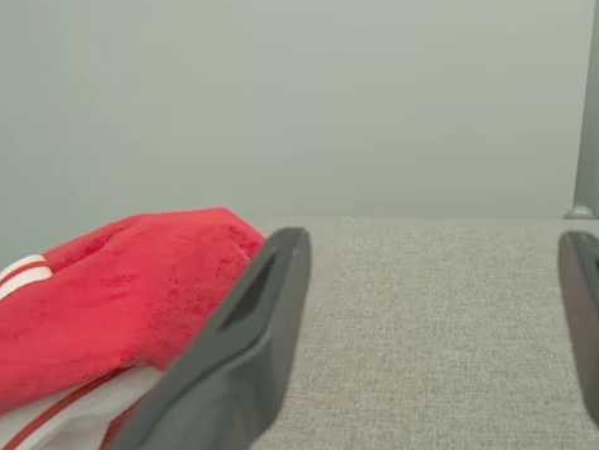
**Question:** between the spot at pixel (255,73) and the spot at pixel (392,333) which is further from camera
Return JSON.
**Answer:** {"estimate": "spot at pixel (255,73)"}

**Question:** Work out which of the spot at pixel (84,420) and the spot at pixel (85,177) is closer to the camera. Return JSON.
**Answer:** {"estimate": "spot at pixel (84,420)"}

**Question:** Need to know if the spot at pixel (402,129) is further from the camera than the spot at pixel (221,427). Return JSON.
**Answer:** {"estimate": true}

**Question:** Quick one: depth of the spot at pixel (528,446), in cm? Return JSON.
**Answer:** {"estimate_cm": 26.0}

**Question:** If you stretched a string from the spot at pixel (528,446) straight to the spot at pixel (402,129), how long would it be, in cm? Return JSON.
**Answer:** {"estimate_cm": 53.6}

